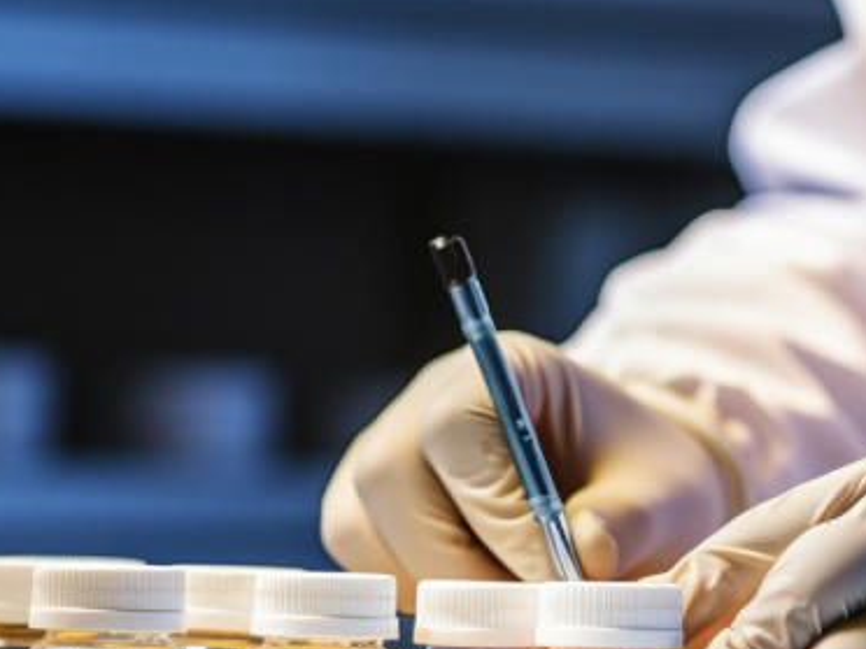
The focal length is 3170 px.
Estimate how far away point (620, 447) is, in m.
1.08
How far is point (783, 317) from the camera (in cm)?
125.0
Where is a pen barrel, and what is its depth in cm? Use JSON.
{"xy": [515, 424], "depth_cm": 98.3}
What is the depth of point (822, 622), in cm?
91.2
